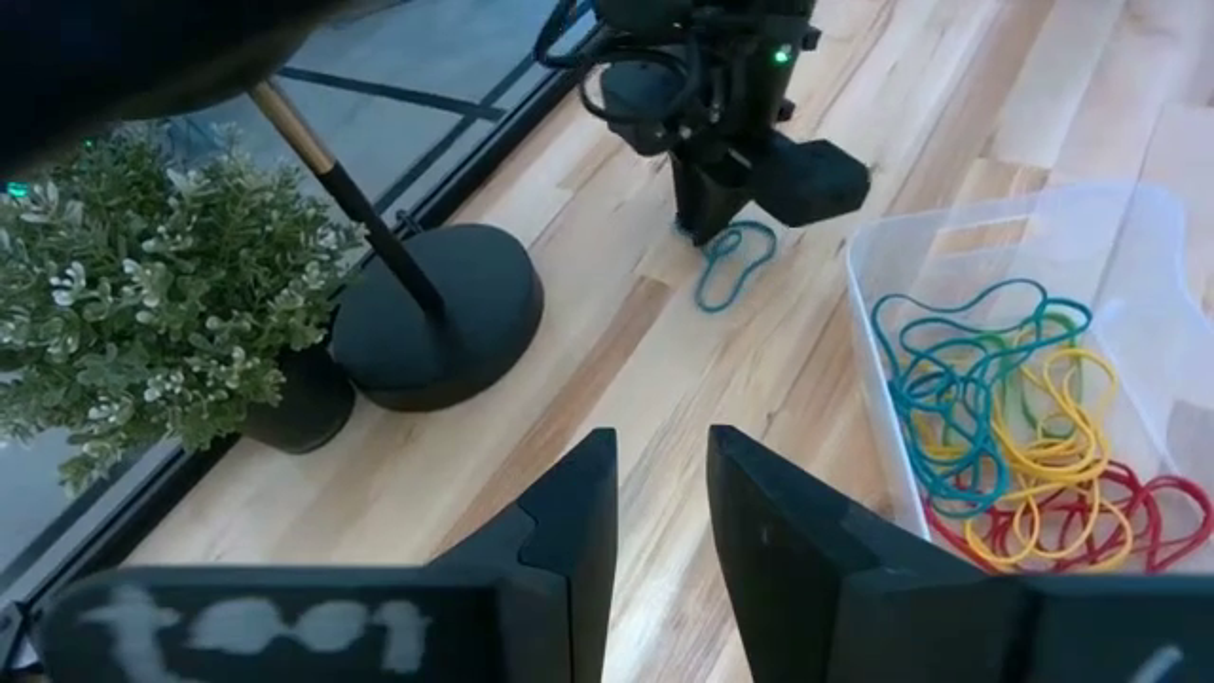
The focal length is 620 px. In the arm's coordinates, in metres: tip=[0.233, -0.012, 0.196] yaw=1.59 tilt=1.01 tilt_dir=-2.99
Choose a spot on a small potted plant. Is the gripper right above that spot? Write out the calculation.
Small potted plant: at (145, 285)
Spot straight below the gripper: (732, 670)
Gap right in the picture ≈ -0.216 m
Gap up in the picture ≈ 0.121 m
Picture right, in the arm's axes = (cos(yaw), sin(yaw)) = (cos(1.59), sin(1.59)) = (-0.019, 1.000)
Picture up, in the arm's axes = (-sin(yaw), cos(yaw)) = (-1.000, -0.019)
Move = gap right * picture right + gap up * picture up = -0.216 * (-0.019, 1.000) + 0.121 * (-1.000, -0.019) = (-0.117, -0.218) m
Target = tip + move = (0.233, -0.012) + (-0.117, -0.218) = (0.116, -0.230) m
Length of the move = sqrt((-0.117)^2 + (-0.218)^2) = 0.247 m
Lined up (within 0.02 m)? 0.247 >= 0.02, so no
